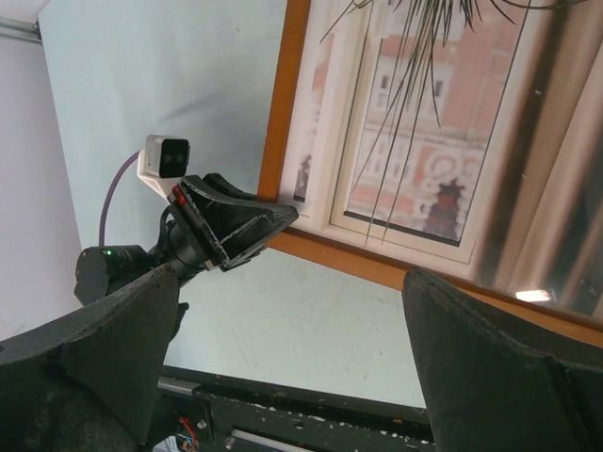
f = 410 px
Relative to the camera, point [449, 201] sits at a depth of 346 mm.
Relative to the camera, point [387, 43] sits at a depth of 340 mm.
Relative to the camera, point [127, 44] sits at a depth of 629 mm.
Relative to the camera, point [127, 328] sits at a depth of 101 mm.
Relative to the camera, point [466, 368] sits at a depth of 95 mm.
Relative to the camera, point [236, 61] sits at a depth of 499 mm.
